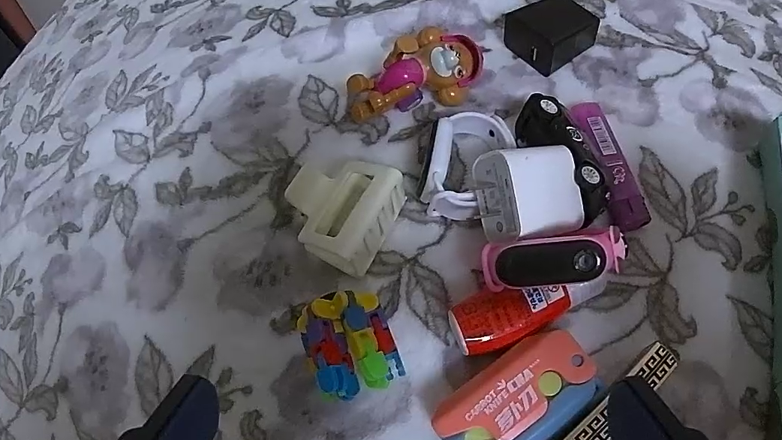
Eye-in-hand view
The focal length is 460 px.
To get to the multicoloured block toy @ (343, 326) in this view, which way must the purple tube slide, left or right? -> left
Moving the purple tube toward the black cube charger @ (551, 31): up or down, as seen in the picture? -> up
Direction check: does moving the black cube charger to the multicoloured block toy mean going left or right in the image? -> left
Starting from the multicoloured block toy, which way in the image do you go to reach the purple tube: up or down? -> up
